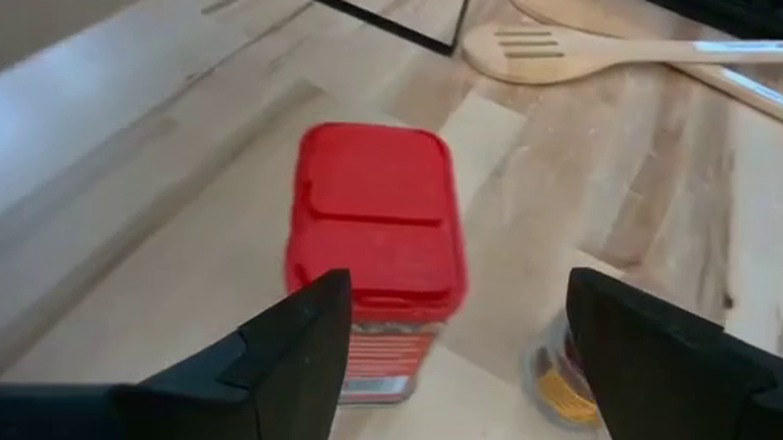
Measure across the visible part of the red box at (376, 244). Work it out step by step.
Actual size ≈ 9.9 cm
Edges: (376, 124), (376, 402)
Size in the image = 402 − 124 = 278 px
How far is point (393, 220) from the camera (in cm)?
14.1
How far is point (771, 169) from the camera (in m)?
0.322
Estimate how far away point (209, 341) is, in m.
0.193
